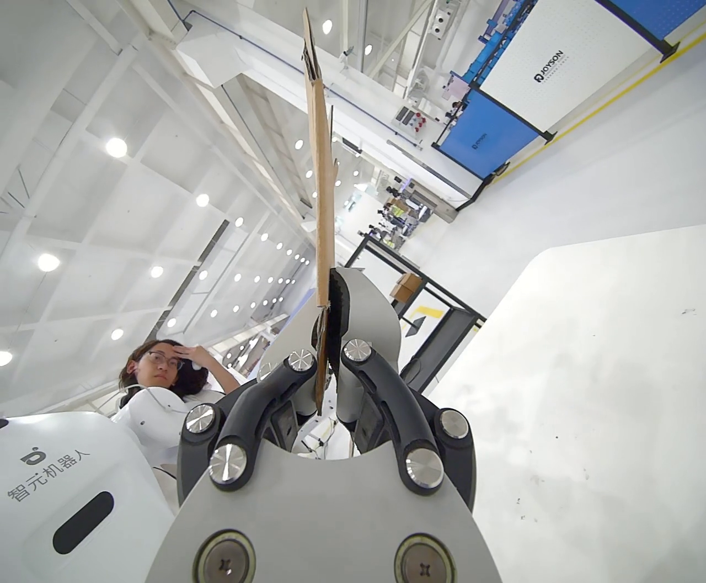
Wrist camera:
Is it the case that pixel column 568, row 200 lies farther from the camera than pixel column 510, row 168?
nope

How far off is pixel column 414, row 127 from whoever took this picture? Reply in plain English.
Roughly 3.73 meters from the viewpoint.

How far is pixel column 414, row 127 away from pixel column 568, row 200? Reply in plain English.
2.64 meters

What's the length of the vector from pixel column 510, row 168 to pixel column 503, row 337? Reply in plain English.
roughly 4.00 meters

Compute the norm of the vector from pixel column 467, row 316 to pixel column 251, row 259. Reply in plain English.
Roughly 5.22 meters.

